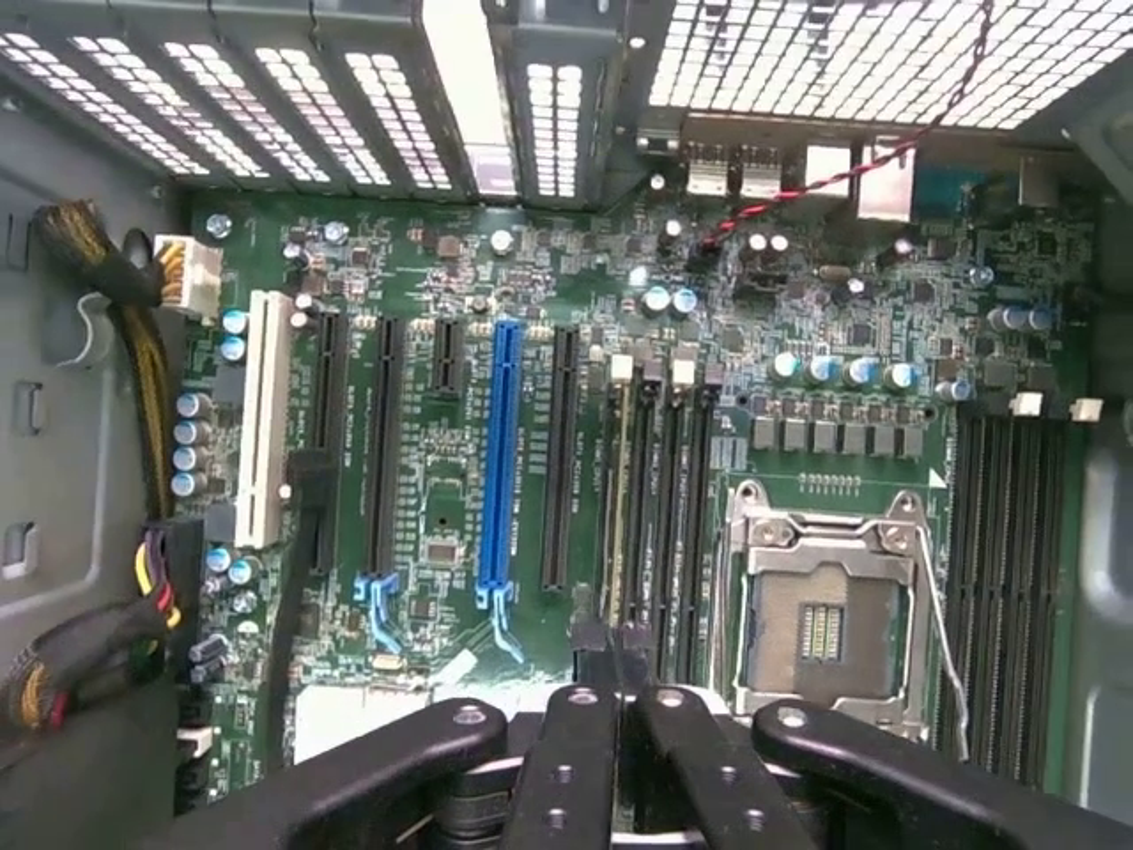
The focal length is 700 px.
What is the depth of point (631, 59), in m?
0.18
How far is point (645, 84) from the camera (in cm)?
19.7
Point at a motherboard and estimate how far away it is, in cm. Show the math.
Pixel: (501, 429)
Opposite edges: (179, 495), (956, 474)
Span in pixels = sqrt((956 - 179)^2 + (495 - 474)^2) = 777 px
Physical span ≈ 27.5 cm
Distance = focal length * physical span / span in pixels = 700 * 27.5 / 777 = 24.8 cm
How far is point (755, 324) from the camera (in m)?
0.25
